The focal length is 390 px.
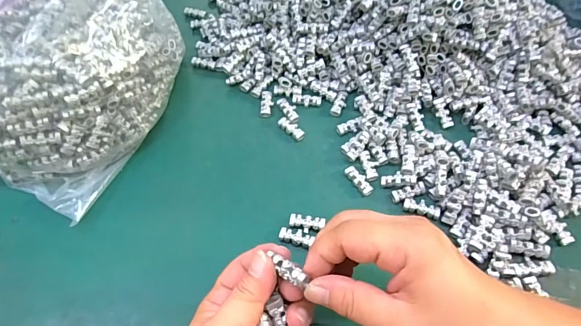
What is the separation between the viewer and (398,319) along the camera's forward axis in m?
0.197

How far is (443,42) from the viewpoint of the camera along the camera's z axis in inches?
15.49

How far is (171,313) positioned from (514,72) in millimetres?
386

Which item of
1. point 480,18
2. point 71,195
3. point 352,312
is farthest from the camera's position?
point 480,18

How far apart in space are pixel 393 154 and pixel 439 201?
57 millimetres

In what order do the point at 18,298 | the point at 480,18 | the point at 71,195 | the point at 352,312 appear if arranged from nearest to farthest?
1. the point at 352,312
2. the point at 18,298
3. the point at 71,195
4. the point at 480,18

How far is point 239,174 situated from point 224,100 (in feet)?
0.313

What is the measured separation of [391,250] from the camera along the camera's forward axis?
20.0cm

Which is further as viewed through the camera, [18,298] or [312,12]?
[312,12]

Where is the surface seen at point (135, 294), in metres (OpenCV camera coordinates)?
(-0.123, 0.104, 0.305)

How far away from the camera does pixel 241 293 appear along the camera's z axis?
0.223m

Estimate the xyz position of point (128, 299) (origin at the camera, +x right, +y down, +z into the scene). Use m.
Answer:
(-0.128, 0.108, 0.302)

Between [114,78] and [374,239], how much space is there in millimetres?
261

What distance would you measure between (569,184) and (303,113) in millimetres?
244

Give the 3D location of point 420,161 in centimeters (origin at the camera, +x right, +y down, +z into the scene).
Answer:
(11.8, -0.1, 35.1)

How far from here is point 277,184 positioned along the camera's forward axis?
356 mm

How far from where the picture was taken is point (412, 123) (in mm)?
379

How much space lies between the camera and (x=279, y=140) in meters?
0.380

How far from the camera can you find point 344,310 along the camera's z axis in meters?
0.210

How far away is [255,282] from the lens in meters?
0.225

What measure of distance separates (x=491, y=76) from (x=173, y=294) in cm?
36.5

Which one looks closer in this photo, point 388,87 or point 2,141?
point 2,141
